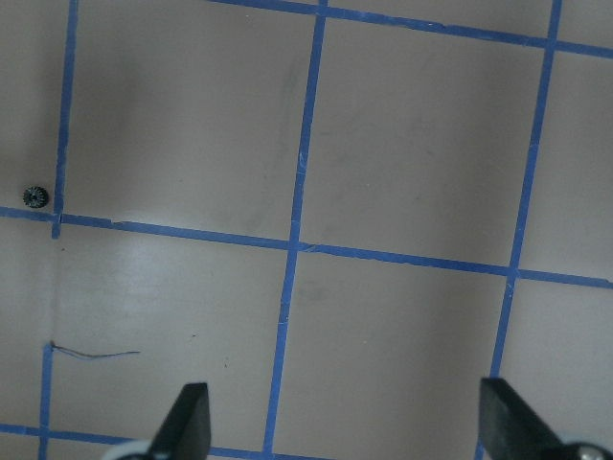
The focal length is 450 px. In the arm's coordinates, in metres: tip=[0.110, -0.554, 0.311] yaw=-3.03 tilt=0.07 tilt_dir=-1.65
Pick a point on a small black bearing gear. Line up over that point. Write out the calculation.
Small black bearing gear: at (34, 195)
Spot straight below the gripper: (317, 271)
Offset right in the picture ≈ -0.288 m
Offset up in the picture ≈ 0.087 m
Picture right, in the arm's axes = (cos(yaw), sin(yaw)) = (cos(-3.03), sin(-3.03)) = (-0.994, -0.111)
Picture up, in the arm's axes = (-sin(yaw), cos(yaw)) = (0.111, -0.994)
Move = offset right · picture right + offset up · picture up = -0.288 · (-0.994, -0.111) + 0.087 · (0.111, -0.994) = (0.296, -0.055) m
Goal = tip + move = (0.110, -0.554) + (0.296, -0.055) = (0.406, -0.609) m
Distance to move = √(0.296² + (-0.055)²) = 0.301 m
Already lined up (within 0.02 m)? 0.301 ≥ 0.02, so no
